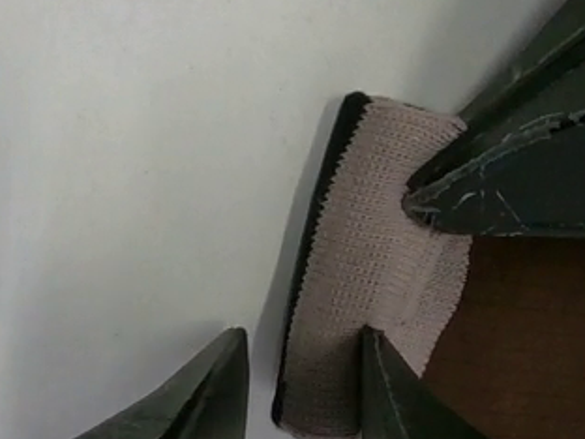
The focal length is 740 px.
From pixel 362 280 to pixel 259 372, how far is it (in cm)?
3.4

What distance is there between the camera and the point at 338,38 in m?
0.146

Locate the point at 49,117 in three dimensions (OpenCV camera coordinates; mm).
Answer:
(-44, -18, 136)

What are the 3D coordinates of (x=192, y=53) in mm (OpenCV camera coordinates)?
(-18, -31, 139)

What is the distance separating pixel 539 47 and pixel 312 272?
0.060m

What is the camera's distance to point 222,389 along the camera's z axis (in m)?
0.124

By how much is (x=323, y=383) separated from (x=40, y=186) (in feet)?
0.223

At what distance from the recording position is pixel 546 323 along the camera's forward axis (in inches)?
6.93

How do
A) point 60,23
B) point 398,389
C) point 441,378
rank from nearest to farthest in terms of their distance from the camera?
point 398,389 → point 60,23 → point 441,378

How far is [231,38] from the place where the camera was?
14.1 centimetres

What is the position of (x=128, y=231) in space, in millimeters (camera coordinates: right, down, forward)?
(-32, 3, 145)

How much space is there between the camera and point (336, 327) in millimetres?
149

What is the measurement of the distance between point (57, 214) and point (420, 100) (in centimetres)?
7.6

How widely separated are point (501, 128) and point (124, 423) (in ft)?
0.259

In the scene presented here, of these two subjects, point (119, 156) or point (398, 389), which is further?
point (119, 156)

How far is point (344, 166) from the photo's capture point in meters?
0.145

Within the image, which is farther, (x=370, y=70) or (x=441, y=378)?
(x=441, y=378)

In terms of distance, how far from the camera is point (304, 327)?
15.1 cm

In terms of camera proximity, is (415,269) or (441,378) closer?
(415,269)

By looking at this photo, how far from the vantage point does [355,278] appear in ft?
0.480

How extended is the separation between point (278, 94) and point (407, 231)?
0.037 m

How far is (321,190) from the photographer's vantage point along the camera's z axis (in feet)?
0.493

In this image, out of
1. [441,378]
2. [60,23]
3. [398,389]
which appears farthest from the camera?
[441,378]
